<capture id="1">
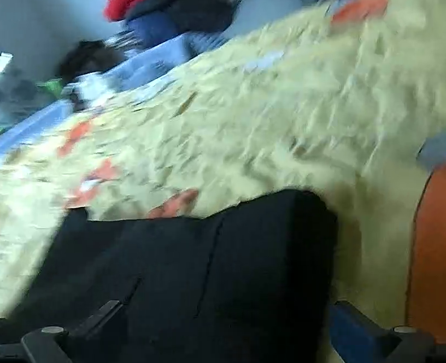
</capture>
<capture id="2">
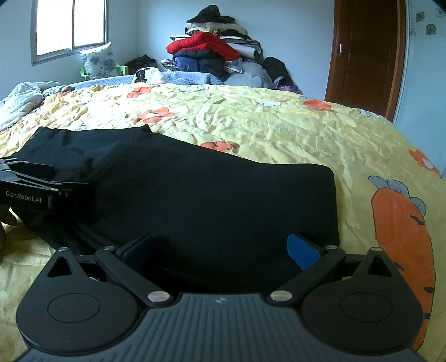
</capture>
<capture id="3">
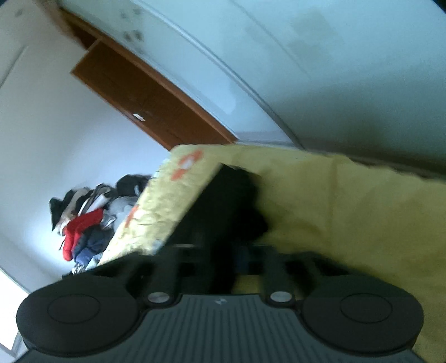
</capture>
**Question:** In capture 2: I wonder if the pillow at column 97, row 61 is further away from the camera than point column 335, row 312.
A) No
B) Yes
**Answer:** B

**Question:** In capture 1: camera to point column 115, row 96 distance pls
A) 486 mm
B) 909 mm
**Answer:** B

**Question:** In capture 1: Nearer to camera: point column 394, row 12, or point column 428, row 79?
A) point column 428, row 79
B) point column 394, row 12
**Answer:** A

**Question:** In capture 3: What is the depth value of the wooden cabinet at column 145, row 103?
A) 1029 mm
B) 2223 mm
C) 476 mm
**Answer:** B

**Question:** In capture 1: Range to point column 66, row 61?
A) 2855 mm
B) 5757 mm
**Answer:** A

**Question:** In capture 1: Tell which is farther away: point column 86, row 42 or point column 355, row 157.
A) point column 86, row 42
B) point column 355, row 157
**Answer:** A

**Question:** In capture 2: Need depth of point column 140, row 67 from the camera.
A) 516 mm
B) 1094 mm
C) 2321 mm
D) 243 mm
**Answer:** C

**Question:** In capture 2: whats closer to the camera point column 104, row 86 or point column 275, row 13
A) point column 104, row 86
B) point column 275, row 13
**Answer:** A

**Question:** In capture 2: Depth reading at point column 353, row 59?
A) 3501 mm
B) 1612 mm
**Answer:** B

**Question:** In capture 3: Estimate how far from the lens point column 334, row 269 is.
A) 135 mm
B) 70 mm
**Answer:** B

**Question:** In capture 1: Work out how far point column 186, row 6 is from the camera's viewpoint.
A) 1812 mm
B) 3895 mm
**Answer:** A

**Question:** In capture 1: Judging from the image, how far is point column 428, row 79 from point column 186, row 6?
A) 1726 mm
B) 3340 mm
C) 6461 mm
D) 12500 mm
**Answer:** A

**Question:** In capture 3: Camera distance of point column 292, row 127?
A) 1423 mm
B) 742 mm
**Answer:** B

